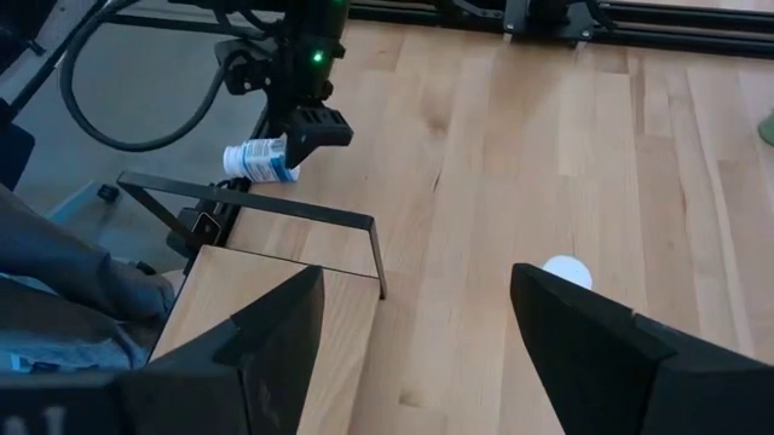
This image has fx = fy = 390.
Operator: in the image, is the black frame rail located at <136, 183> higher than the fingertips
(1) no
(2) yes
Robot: 2
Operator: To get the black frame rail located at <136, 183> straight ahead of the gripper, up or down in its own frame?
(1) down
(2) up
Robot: 1
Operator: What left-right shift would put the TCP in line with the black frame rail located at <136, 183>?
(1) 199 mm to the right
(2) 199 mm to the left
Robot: 2
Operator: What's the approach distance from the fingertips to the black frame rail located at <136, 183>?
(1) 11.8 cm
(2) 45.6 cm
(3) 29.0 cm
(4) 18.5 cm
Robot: 4
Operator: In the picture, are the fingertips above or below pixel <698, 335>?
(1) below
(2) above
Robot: 2
